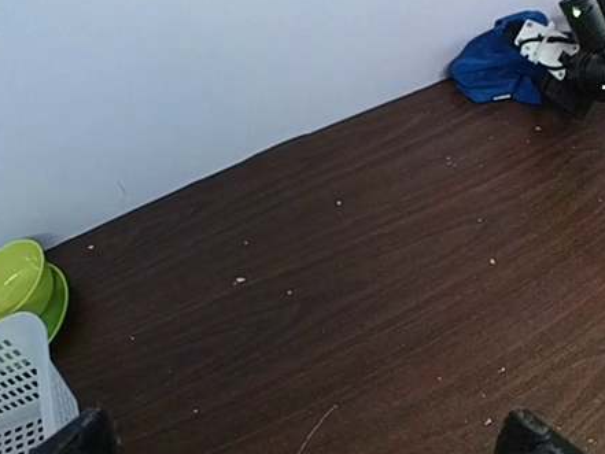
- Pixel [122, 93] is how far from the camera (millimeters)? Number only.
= 470
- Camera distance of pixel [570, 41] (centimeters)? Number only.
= 46.9
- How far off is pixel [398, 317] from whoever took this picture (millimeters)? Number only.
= 407
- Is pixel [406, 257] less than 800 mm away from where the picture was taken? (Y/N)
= Y
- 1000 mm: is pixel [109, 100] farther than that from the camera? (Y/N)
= N
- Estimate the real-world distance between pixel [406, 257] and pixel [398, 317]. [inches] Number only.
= 2.7
